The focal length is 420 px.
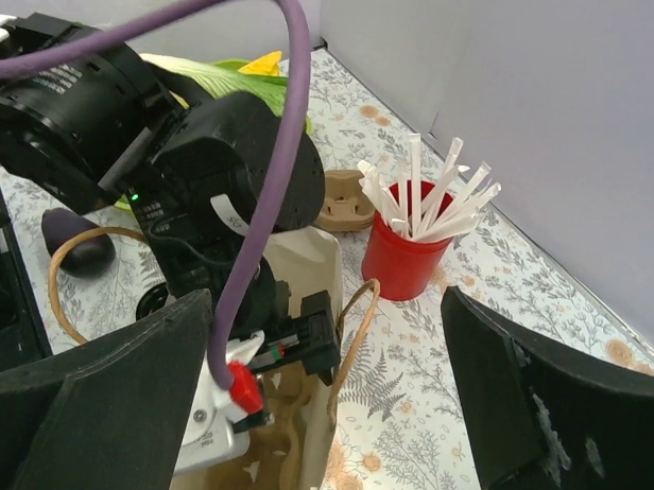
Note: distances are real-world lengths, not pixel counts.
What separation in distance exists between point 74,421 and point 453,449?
0.54 metres

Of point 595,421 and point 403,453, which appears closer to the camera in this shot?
point 595,421

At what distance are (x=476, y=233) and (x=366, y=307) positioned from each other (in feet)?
0.79

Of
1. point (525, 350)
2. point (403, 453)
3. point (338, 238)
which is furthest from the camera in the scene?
point (338, 238)

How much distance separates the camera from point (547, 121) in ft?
2.00

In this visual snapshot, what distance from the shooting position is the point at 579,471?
0.07 meters

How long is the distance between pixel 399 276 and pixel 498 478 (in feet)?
1.54

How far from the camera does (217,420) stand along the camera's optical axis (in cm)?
18.3

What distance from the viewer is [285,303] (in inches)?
10.47

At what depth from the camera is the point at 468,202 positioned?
503 mm

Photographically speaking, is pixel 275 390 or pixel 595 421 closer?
pixel 595 421

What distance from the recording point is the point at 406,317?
0.61 m

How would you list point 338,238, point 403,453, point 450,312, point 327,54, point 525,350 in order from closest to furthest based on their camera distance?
1. point 525,350
2. point 450,312
3. point 403,453
4. point 338,238
5. point 327,54

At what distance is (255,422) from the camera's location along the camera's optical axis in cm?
19.3

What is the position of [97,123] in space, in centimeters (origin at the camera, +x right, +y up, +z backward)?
(-10.9, 5.8, -19.7)

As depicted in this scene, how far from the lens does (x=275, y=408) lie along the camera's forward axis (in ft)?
1.66

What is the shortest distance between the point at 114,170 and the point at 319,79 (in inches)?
30.72

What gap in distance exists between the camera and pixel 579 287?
655 millimetres

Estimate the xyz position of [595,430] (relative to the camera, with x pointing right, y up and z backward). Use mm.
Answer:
(41, -29, -63)

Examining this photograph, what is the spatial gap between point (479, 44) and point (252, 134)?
0.60m

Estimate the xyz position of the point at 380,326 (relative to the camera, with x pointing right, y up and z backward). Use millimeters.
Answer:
(77, -117, -600)

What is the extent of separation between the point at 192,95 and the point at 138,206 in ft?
0.23

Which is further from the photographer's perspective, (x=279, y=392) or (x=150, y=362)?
(x=279, y=392)
